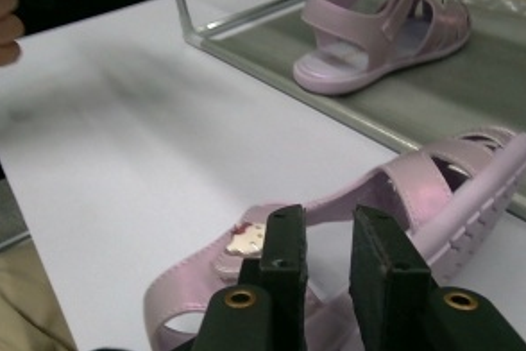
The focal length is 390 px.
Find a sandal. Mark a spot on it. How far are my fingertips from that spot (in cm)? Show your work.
Where the fingertips would meet: at (320, 230), depth ≈ 11.2 cm
Sandal: at (369, 43), depth ≈ 26.9 cm
Forward = object depth − fingertip depth = 26.9 − 11.2 = 15.7 cm
Right of the fingertips ≈ 4.7 cm
Down from the fingertips ≈ -12.0 cm
Distance = √(forward² + right² + down²) = √(15.7² + 4.7² + (-12.0)²) = 20.3 cm
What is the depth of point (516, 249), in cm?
19.0
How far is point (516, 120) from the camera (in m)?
0.258
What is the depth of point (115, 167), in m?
0.271
